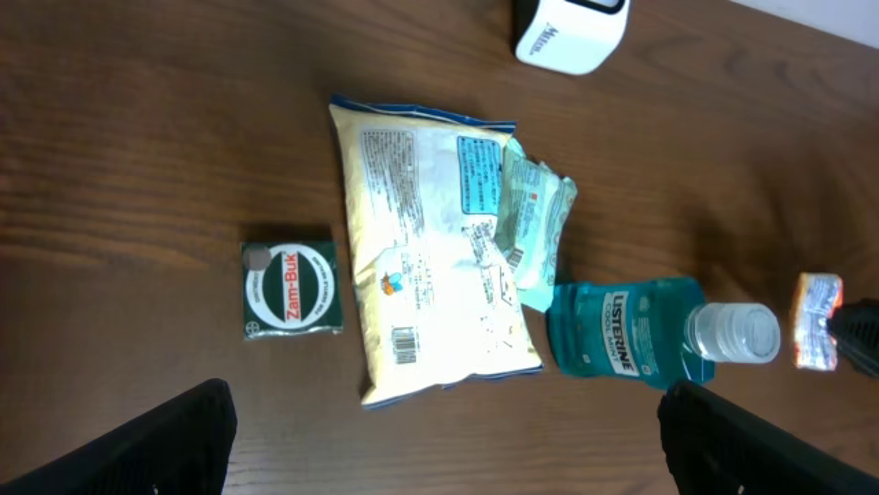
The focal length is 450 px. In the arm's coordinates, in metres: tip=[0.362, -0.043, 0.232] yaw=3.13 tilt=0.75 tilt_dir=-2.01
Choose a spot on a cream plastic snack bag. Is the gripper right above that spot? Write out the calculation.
Cream plastic snack bag: pixel (437, 300)
Going straight down, the gripper lands at: (318, 360)
Offset right in the picture ≈ 0.072 m
Offset up in the picture ≈ 0.042 m
Picture right, in the arm's axes = (cos(yaw), sin(yaw)) = (cos(3.13), sin(3.13)) = (-1.000, 0.012)
Picture up, in the arm's axes = (-sin(yaw), cos(yaw)) = (-0.012, -1.000)
Move = offset right · picture right + offset up · picture up = 0.072 · (-1.000, 0.012) + 0.042 · (-0.012, -1.000) = (-0.073, -0.041) m
Target = tip + move = (0.362, -0.043) + (-0.073, -0.041) = (0.289, -0.084) m
Distance to move = √((-0.073)² + (-0.041)²) = 0.084 m
Lined up (within 0.02 m)? 0.084 ≥ 0.02, so no
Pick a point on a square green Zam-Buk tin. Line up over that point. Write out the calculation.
Square green Zam-Buk tin: pixel (291, 268)
Going straight down, the gripper lands at: (318, 360)
Offset right in the picture ≈ -0.024 m
Offset up in the picture ≈ 0.060 m
Picture right, in the arm's axes = (cos(yaw), sin(yaw)) = (cos(3.13), sin(3.13)) = (-1.000, 0.012)
Picture up, in the arm's axes = (-sin(yaw), cos(yaw)) = (-0.012, -1.000)
Move = offset right · picture right + offset up · picture up = -0.024 · (-1.000, 0.012) + 0.060 · (-0.012, -1.000) = (0.023, -0.060) m
Target = tip + move = (0.362, -0.043) + (0.023, -0.060) = (0.385, -0.103) m
Distance to move = √(0.023² + (-0.060)²) = 0.064 m
Lined up to begin with (within 0.02 m)? 0.064 ≥ 0.02, so no
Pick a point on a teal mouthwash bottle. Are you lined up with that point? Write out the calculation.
Teal mouthwash bottle: pixel (642, 332)
Going straight down, the gripper lands at: (318, 360)
Offset right in the picture ≈ 0.189 m
Offset up in the picture ≈ 0.021 m
Picture right, in the arm's axes = (cos(yaw), sin(yaw)) = (cos(3.13), sin(3.13)) = (-1.000, 0.012)
Picture up, in the arm's axes = (-sin(yaw), cos(yaw)) = (-0.012, -1.000)
Move = offset right · picture right + offset up · picture up = 0.189 · (-1.000, 0.012) + 0.021 · (-0.012, -1.000) = (-0.189, -0.019) m
Target = tip + move = (0.362, -0.043) + (-0.189, -0.019) = (0.173, -0.062) m
Distance to move = √((-0.189)² + (-0.019)²) = 0.190 m
Lined up (within 0.02 m)? 0.190 ≥ 0.02, so no
